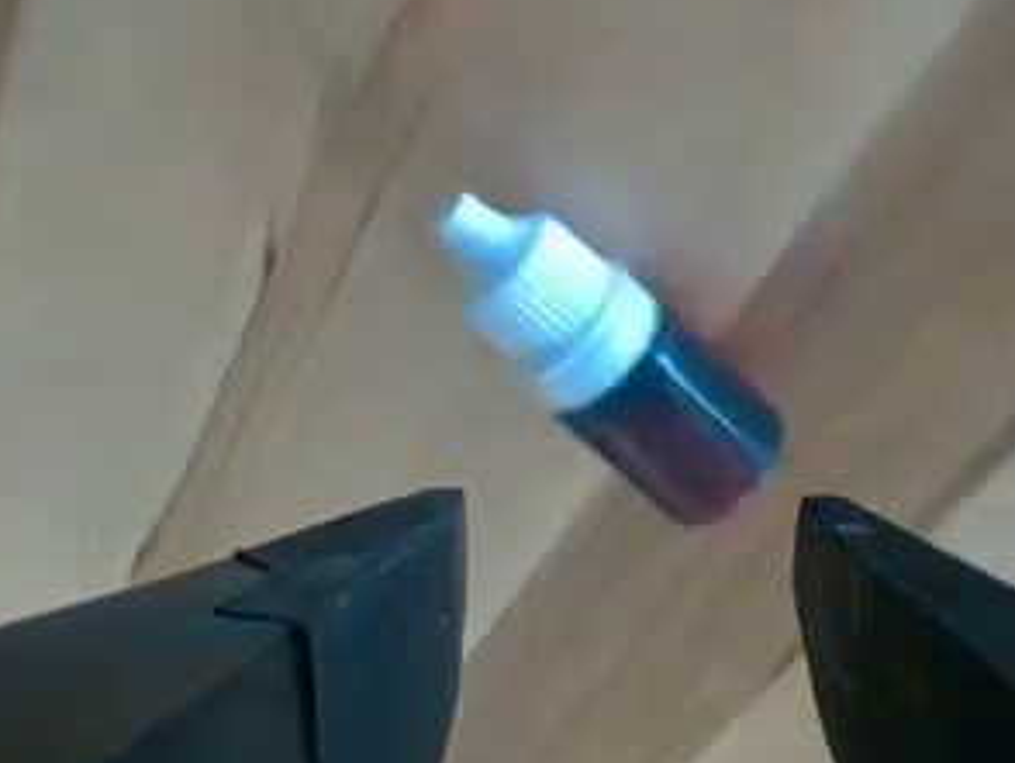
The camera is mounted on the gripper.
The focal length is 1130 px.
Q: In the real world, how wide is the red-labelled bottle, in metres? Digits only.
A: 0.016
Q: How far back from the lens is the red-labelled bottle, in metres? Digits only.
A: 0.123
Q: Longest side of the red-labelled bottle — how long, in metres? Digits only.
A: 0.047
